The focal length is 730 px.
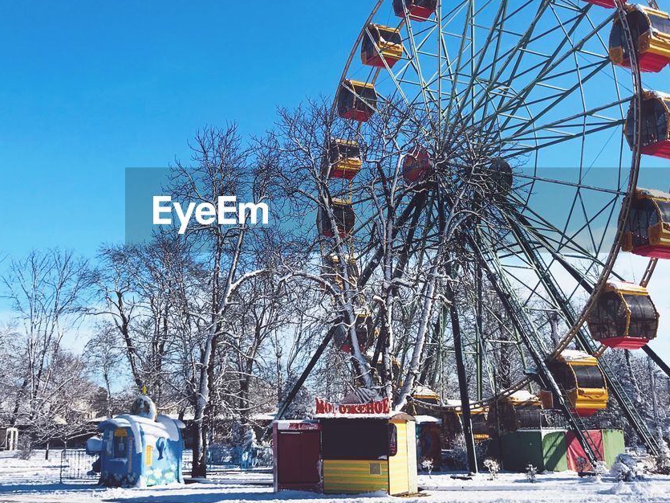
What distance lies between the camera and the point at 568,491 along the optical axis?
59.1 feet

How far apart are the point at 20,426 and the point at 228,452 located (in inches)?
672

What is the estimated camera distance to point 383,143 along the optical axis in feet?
71.6

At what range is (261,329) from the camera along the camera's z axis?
98.0ft

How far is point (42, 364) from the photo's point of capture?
123 ft

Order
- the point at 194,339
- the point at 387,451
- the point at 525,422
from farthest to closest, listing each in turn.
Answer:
the point at 525,422, the point at 194,339, the point at 387,451

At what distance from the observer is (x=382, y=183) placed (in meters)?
22.8

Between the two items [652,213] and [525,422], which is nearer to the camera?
[652,213]

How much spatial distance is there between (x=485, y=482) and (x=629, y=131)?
10.6 m

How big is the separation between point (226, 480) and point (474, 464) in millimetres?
7756

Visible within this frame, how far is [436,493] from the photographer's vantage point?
714 inches

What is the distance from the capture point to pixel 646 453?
99.4 ft

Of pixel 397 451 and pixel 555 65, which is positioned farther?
pixel 555 65

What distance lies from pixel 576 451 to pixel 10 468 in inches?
845

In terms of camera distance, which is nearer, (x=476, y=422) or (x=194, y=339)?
(x=194, y=339)

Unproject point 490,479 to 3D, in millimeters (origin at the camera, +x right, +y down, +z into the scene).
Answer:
(4527, 6649, 22270)

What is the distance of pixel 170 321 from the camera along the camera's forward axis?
27.3 meters

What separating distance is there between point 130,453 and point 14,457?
21140mm

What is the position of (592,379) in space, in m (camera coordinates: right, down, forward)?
(7.66, 3.80, 22.76)

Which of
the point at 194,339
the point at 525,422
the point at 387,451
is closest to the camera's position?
the point at 387,451

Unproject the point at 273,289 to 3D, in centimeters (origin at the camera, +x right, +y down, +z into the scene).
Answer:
(-181, 110, 2129)

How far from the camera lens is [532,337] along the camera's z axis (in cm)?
2313

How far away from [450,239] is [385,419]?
7.56 m
